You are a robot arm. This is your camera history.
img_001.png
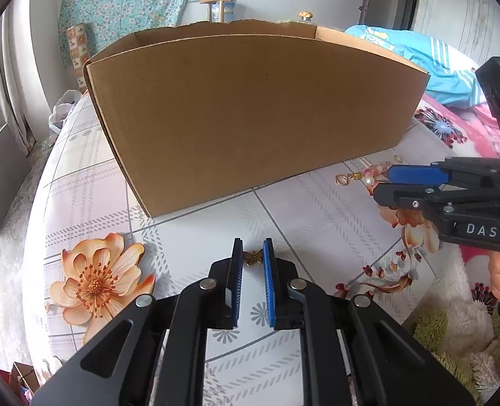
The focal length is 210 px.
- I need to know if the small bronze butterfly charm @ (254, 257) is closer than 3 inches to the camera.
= No.
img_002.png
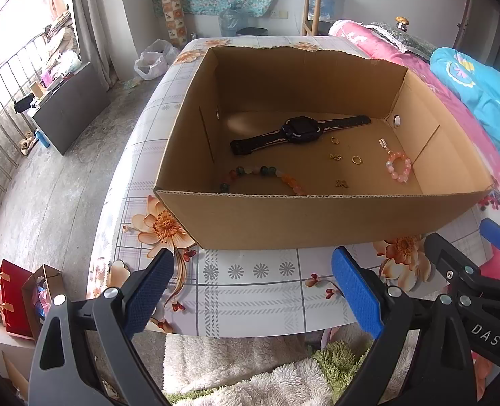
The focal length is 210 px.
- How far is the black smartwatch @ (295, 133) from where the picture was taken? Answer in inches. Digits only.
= 10.1
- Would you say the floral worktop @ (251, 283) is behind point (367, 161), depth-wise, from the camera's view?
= No.
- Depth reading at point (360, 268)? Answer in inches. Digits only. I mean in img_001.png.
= 5.0
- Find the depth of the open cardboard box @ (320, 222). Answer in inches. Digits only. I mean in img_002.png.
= 5.4
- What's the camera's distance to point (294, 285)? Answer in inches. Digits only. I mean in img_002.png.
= 7.3
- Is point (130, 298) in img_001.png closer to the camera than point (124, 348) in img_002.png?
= No.
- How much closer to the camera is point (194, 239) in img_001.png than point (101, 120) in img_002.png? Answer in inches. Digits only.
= 38.1
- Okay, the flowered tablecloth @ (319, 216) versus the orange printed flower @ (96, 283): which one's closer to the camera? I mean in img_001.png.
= orange printed flower
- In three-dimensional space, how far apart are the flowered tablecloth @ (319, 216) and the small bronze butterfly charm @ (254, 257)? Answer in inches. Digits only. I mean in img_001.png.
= 2.4
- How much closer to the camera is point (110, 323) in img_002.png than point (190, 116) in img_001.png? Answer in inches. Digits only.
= 1.7
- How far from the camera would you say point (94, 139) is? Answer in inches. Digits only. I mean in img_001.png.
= 7.9
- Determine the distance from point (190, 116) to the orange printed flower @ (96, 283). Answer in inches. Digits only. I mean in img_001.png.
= 4.9
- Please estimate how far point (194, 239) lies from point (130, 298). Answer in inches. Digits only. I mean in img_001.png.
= 2.4
